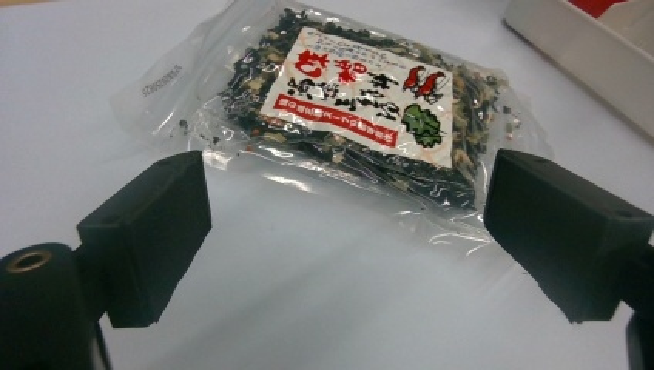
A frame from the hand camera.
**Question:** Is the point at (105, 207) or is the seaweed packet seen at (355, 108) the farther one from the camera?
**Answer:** seaweed packet seen at (355, 108)

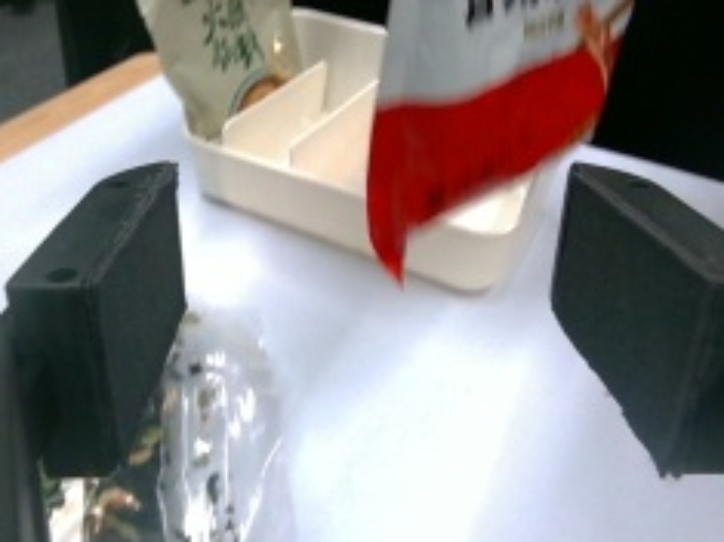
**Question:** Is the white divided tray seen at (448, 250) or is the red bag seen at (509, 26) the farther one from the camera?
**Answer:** white divided tray

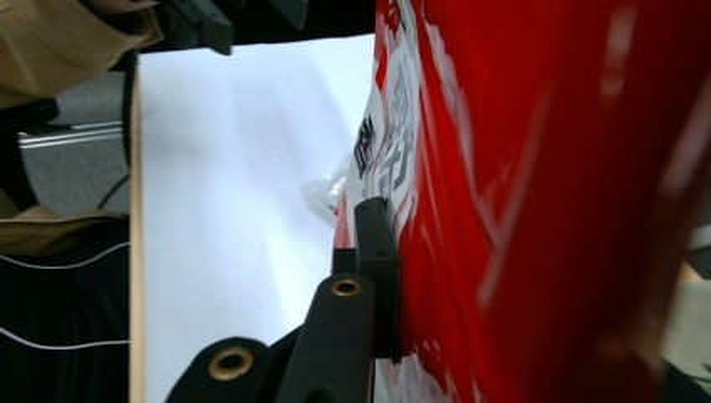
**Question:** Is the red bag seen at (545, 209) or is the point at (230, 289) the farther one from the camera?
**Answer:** point at (230, 289)

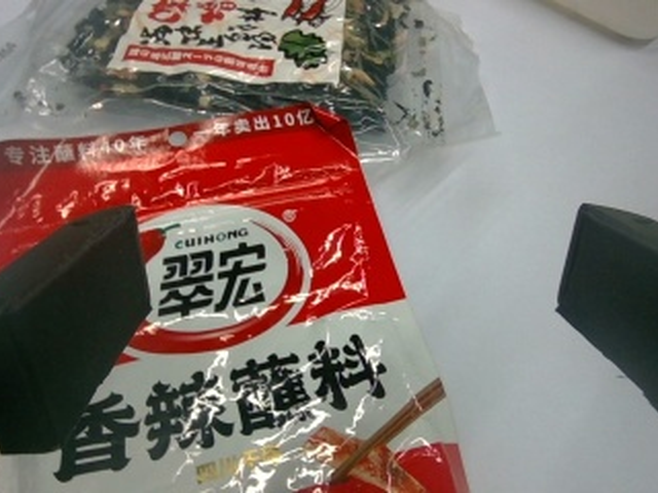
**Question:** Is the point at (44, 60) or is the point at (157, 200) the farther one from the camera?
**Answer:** point at (44, 60)

